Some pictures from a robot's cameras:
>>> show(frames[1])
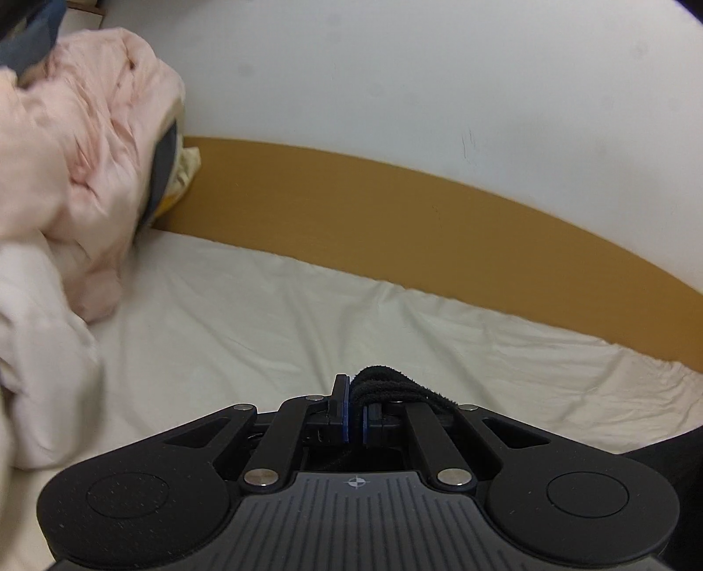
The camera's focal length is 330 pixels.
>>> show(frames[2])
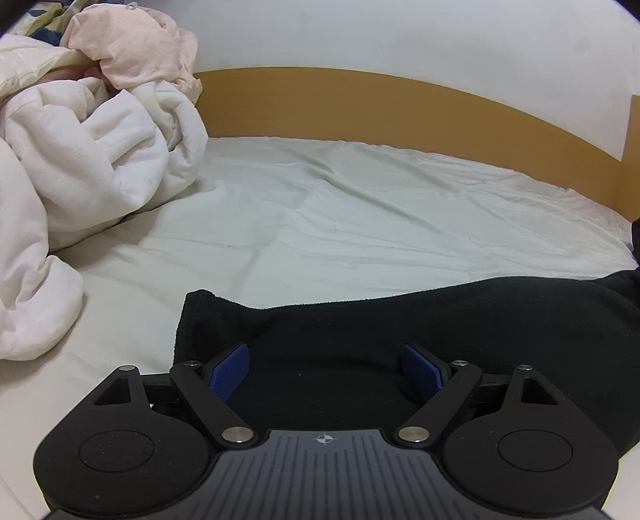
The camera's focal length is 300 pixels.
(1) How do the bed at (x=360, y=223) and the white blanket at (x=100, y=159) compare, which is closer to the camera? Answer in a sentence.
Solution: Between the bed at (x=360, y=223) and the white blanket at (x=100, y=159), the lens is nearest to the white blanket.
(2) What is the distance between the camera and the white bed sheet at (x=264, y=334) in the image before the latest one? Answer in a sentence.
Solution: The camera sees the white bed sheet at (x=264, y=334) in the image before the latest one at a depth of 39.3 centimeters.
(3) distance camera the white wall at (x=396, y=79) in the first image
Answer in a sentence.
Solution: The estimated depth of the white wall at (x=396, y=79) in the first image from the camera is 49.9 centimeters.
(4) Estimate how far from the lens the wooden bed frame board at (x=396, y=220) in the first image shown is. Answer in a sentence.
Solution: The depth of the wooden bed frame board at (x=396, y=220) in the first image shown is 54.1 centimeters.
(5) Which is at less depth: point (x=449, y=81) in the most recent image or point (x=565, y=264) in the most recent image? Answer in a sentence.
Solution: Between point (x=449, y=81) in the most recent image and point (x=565, y=264) in the most recent image, the one closer to the camera is point (x=565, y=264) in the most recent image.
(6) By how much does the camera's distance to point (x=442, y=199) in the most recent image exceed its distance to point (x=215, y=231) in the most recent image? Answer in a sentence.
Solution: Point (x=442, y=199) in the most recent image is farther from the camera than point (x=215, y=231) in the most recent image by 15.0 centimeters.
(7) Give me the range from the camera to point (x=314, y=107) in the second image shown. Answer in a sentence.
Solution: The distance from the camera to point (x=314, y=107) in the second image shown comes out to 77.1 centimeters.
